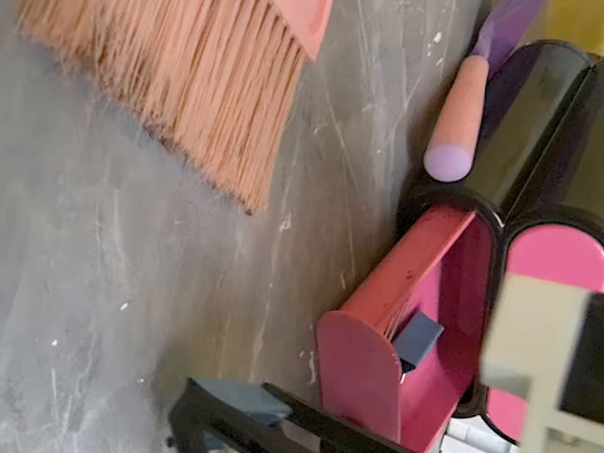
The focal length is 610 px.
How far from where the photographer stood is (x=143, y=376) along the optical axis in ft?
0.700

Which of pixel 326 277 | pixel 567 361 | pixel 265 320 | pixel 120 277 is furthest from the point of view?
pixel 326 277

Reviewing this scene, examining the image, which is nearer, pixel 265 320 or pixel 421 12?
pixel 265 320

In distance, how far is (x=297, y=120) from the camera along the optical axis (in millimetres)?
273

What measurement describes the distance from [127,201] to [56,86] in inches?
1.72

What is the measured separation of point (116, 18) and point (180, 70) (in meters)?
0.031

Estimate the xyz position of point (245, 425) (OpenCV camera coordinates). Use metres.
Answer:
(-0.018, 0.059, 0.188)

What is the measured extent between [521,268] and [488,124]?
0.107m

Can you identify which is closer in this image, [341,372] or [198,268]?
[198,268]

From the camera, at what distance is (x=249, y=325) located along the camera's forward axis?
27.6 cm

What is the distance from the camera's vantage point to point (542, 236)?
36.8 cm

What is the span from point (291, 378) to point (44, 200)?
19.9cm

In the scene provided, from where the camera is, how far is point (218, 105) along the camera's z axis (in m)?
0.205

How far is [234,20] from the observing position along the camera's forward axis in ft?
0.675

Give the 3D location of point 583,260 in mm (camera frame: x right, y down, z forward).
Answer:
(145, 20, 363)

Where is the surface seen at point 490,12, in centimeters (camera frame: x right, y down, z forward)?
(11.7, -12.8, 45.0)

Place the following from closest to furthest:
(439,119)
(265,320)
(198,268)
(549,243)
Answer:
1. (198,268)
2. (265,320)
3. (549,243)
4. (439,119)

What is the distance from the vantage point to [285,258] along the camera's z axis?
0.293 m

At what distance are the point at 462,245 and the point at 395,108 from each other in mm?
105

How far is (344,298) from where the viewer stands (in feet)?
1.213

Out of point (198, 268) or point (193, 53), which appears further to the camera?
point (198, 268)

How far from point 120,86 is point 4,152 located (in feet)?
0.118

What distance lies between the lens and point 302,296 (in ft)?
1.039
